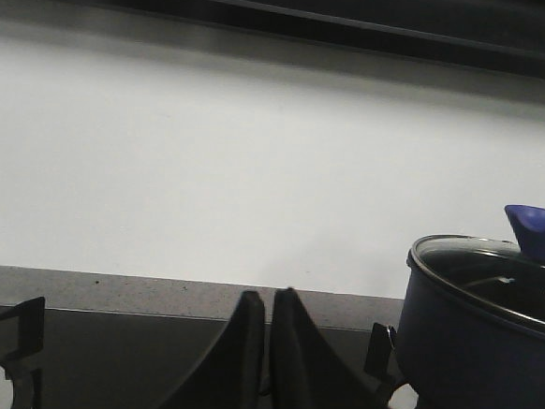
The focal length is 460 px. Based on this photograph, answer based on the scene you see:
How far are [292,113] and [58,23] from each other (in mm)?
264

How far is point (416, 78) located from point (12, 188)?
47.9cm

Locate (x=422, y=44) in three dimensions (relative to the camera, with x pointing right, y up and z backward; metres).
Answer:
(0.152, 0.162, -0.466)

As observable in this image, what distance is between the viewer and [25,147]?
50.9 cm

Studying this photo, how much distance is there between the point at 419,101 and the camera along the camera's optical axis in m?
0.551

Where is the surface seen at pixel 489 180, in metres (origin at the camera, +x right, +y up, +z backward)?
(0.275, 0.031, -0.592)

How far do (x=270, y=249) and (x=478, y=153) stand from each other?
11.25 inches

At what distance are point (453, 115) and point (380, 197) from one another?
5.14 inches

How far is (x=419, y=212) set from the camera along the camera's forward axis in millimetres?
593

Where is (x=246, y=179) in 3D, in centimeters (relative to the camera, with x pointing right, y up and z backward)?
(-3.1, 3.0, -55.3)

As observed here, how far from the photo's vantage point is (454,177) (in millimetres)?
585

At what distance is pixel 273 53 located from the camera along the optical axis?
513 mm

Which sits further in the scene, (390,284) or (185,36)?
(390,284)

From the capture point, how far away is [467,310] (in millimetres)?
281

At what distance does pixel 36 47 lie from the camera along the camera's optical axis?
1.570ft

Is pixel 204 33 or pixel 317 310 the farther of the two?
pixel 317 310

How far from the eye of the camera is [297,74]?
1.716 feet

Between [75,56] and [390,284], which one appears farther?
[390,284]

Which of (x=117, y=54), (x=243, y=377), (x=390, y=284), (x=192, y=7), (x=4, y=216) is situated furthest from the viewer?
(x=390, y=284)

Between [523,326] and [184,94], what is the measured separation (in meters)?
0.395

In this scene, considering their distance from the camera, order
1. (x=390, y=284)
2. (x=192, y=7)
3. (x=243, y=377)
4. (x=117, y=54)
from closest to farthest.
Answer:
(x=243, y=377) → (x=192, y=7) → (x=117, y=54) → (x=390, y=284)

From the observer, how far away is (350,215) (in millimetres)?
584

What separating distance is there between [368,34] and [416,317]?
27.8cm
